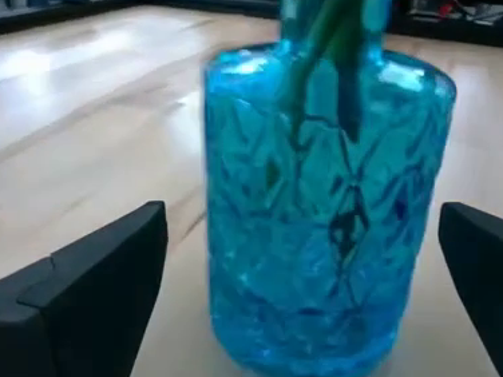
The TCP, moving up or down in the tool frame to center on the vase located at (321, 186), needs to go 0.5 in up.
